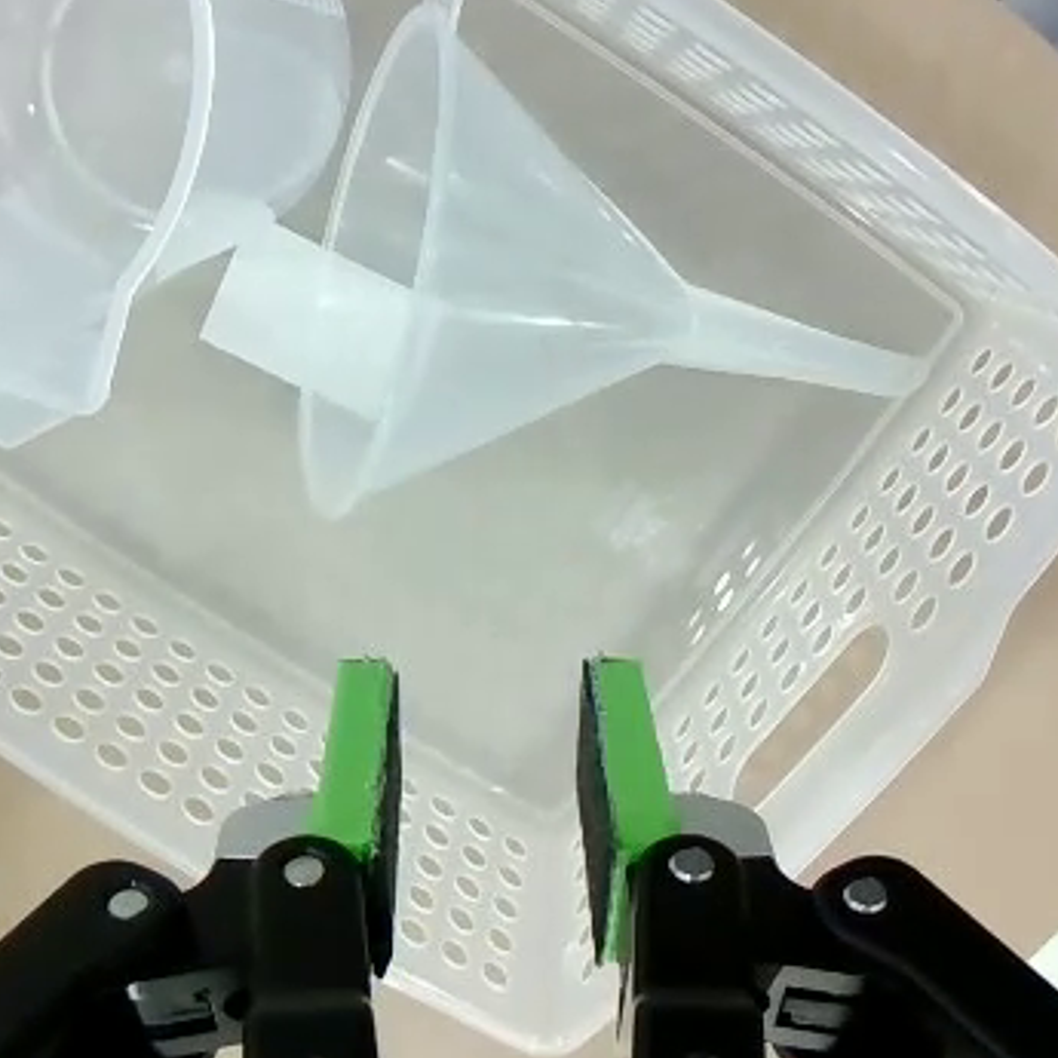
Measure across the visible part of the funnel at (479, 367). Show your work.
True size ≈ 10.7 cm
Endpoints: (332, 517), (627, 218)
Size in pixels = √((627 - 332)² + (517 - 218)²) = 420 px
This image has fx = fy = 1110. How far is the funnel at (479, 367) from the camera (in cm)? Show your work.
Distance = focal length × true size / size in pixels = 1110 × 10.7 / 420 = 28.3 cm
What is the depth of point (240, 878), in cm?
10.2
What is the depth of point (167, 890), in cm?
9.7
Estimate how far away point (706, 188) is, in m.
0.253
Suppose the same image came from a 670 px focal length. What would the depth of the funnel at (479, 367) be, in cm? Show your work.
Distance = focal length × true size / size in pixels = 670 × 10.7 / 420 = 17.1 cm
